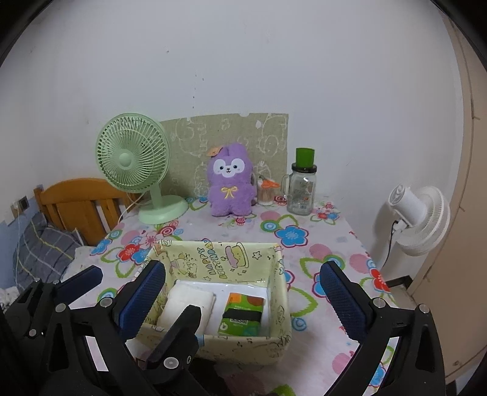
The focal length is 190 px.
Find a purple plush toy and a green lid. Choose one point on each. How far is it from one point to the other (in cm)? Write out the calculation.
Purple plush toy: at (232, 193), depth ≈ 51.7 cm
Green lid: at (305, 156), depth ≈ 45.8 cm
Gap across the image ≈ 21.4 cm
Depth gap = 51.7 − 45.8 = 5.9 cm
Total distance = √(gap across the image² + depth gap²) = √(21.4² + 5.9²) = 22.2 cm
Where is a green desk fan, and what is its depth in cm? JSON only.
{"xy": [132, 145], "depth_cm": 36.8}
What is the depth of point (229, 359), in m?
0.169
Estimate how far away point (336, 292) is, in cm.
8.4
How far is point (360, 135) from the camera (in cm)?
53.4
